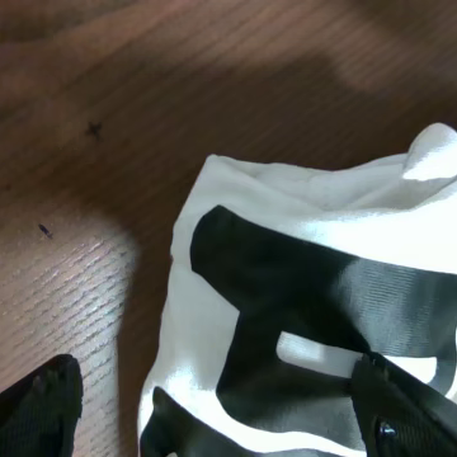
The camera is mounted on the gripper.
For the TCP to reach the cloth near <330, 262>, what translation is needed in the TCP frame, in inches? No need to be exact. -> 1 in to the right; 1 in up; 1 in forward
